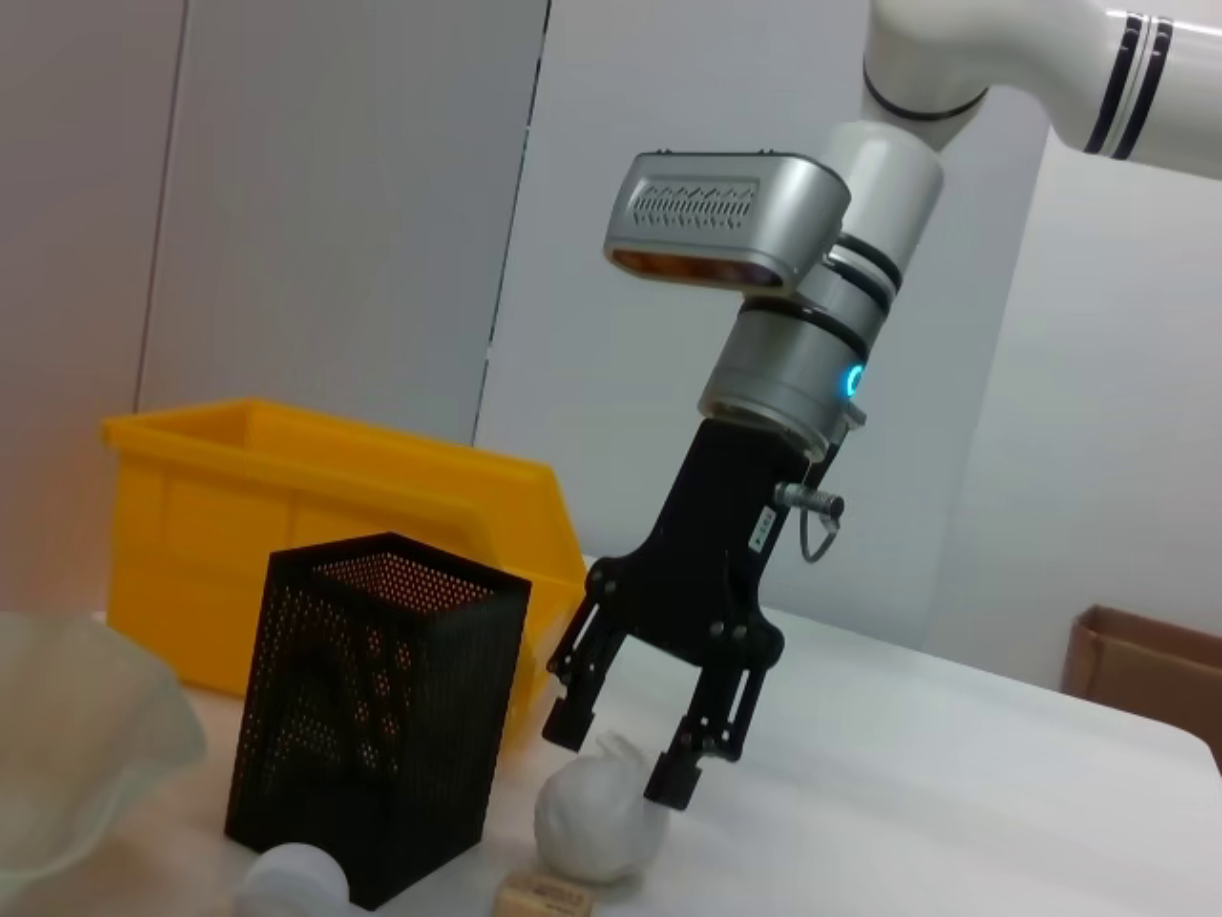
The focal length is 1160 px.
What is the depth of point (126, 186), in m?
0.588
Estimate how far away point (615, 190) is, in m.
0.957
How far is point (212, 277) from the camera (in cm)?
66.2
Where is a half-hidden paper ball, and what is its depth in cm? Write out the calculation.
Location: (589, 820)
Endpoints: (562, 768), (642, 873)
Apparent span = √((642 − 562)² + (873 − 768)²) = 132 px
Physical span ≈ 5.0 cm
Depth = focal length × physical span ÷ apparent span = 1160 × 5.0 ÷ 132 = 43.9 cm
